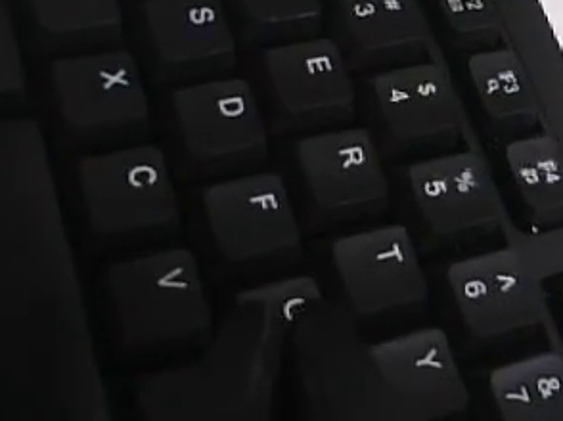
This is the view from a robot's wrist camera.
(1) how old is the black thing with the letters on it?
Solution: Can't tell its age from a photo.
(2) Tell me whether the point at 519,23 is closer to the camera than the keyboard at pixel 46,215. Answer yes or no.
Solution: No
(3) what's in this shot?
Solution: A close-up of a black keyboard turned sideways, with white lettering on the keys and dark gripper fingers near the bottom.
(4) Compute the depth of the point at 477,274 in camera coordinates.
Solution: It's about 16.7 cm away.
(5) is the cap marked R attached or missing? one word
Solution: Attached
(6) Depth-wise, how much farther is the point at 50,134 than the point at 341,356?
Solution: Close to 5.9 cm.
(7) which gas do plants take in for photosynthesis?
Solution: Carbon dioxide
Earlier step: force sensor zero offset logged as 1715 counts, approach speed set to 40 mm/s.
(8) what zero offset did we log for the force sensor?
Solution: The logged zero offset was 1715 counts.
